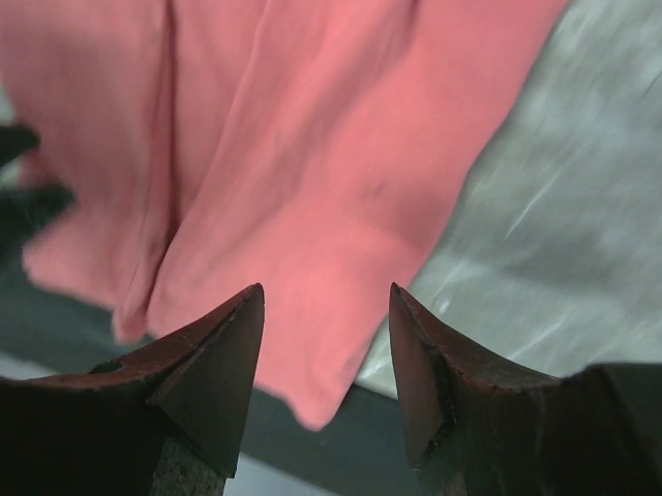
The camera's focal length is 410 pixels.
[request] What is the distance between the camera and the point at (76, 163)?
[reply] 9.6 inches
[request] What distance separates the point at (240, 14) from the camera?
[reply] 6.9 inches
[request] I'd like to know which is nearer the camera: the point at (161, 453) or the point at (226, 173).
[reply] The point at (161, 453)
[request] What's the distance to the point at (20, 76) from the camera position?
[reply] 9.0 inches
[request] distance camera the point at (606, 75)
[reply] 5.6 inches
